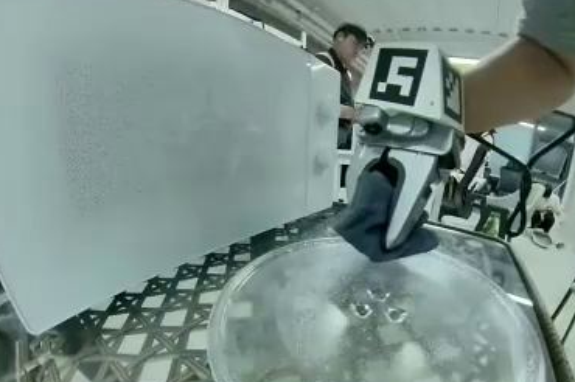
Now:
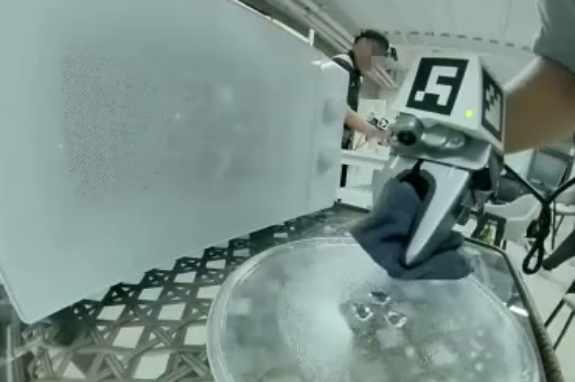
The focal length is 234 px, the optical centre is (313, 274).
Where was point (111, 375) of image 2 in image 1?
[115, 381]
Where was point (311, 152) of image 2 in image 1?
[306, 154]
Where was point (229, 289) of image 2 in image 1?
[229, 293]
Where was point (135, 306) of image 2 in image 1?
[139, 314]
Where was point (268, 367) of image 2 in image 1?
[268, 368]
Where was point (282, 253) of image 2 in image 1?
[281, 256]
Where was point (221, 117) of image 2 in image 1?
[213, 124]
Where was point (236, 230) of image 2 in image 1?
[236, 235]
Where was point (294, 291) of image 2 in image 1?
[294, 292]
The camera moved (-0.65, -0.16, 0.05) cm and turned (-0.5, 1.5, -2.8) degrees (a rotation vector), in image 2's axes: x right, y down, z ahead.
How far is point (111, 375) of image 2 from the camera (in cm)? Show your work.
Match in image 1: (115, 381)
Lens distortion: too large to triangulate
Depth ~ 12.0 cm
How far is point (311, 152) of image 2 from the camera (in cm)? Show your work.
Match in image 1: (306, 154)
Lens distortion: too large to triangulate
Depth ~ 32.1 cm
